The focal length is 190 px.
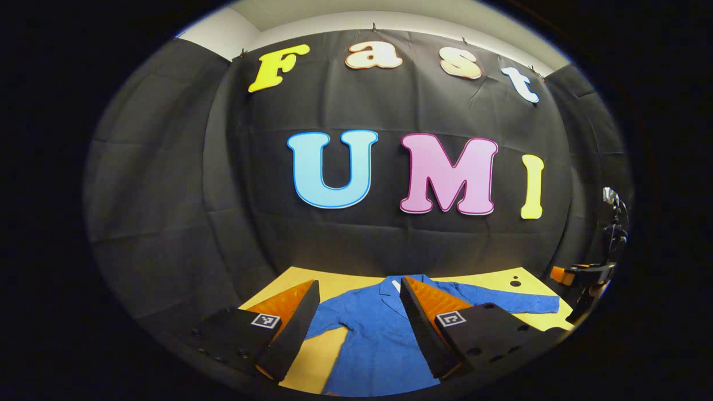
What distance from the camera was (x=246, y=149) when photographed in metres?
0.665

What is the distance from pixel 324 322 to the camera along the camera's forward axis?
1.421ft

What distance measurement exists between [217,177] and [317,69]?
696mm

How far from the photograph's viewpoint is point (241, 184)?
700mm

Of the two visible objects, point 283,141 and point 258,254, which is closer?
point 283,141

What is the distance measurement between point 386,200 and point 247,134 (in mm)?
666

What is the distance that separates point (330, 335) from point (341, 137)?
718 mm

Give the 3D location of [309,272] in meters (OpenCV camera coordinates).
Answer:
(-0.200, 0.351, 0.711)

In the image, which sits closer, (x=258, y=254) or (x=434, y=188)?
(x=434, y=188)

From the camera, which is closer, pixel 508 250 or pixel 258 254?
pixel 508 250

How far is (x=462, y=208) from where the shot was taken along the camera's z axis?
590 millimetres

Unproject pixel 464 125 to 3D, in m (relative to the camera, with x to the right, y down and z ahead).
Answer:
(0.398, -0.318, 0.540)

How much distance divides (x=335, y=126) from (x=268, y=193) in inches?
15.70

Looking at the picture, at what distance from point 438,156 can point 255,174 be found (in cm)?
71.4

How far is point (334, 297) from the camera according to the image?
570mm

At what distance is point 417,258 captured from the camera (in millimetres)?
662

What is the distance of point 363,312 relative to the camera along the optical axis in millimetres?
498

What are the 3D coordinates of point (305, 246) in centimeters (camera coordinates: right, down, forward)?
(-21.2, 21.5, 71.7)

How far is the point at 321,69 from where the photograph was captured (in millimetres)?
562

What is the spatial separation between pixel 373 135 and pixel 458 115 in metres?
0.339

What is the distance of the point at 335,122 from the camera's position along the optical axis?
0.601 meters
